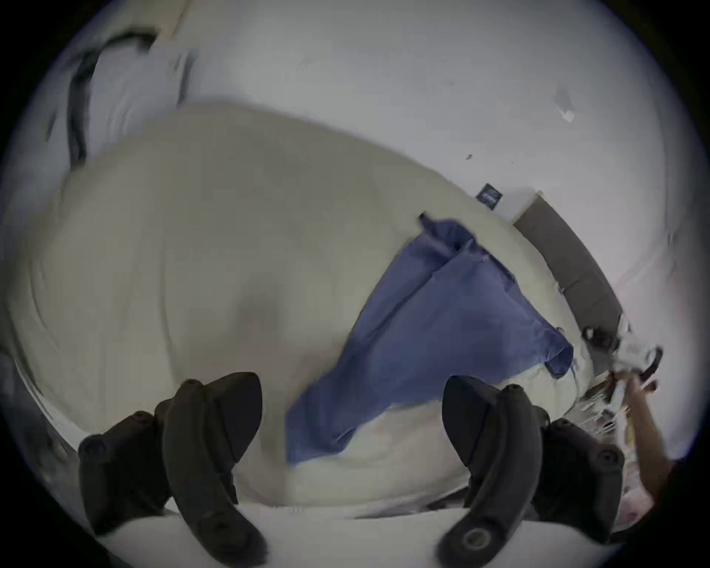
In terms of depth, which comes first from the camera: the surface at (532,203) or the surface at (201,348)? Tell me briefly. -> The surface at (201,348) sits closer.
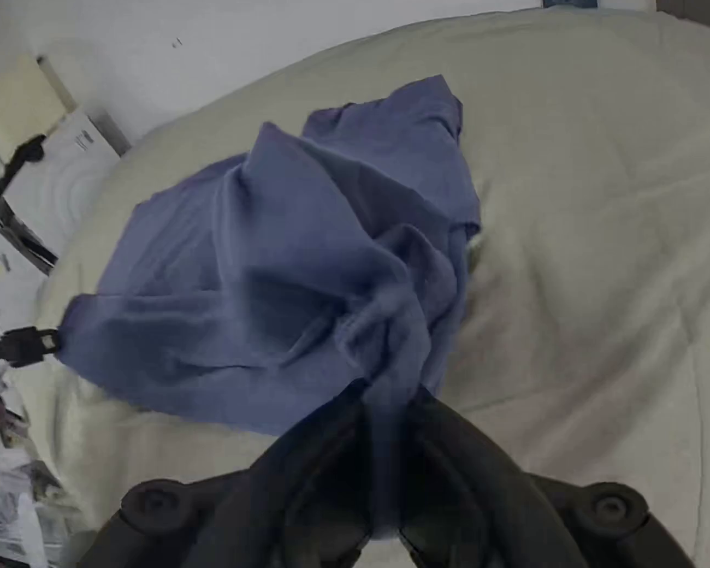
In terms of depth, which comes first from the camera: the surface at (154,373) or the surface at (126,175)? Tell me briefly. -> The surface at (154,373) sits closer.
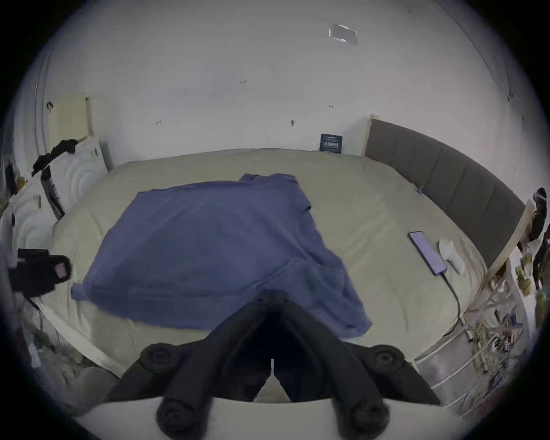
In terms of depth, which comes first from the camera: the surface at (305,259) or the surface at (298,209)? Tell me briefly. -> The surface at (305,259) sits closer.
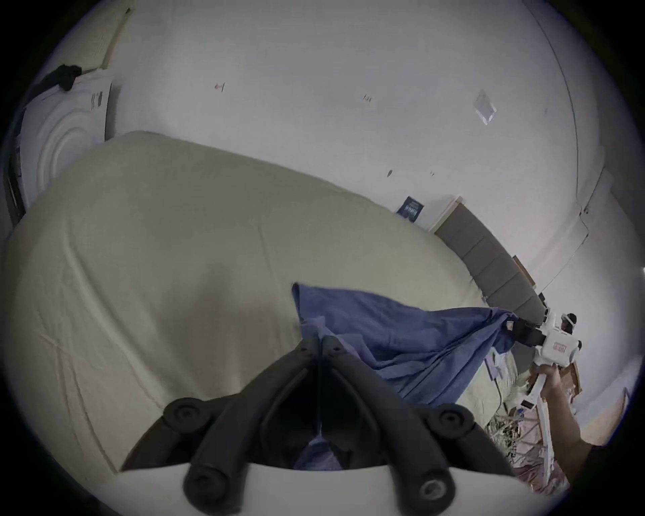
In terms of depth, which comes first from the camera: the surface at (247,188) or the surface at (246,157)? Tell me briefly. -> The surface at (247,188) sits closer.
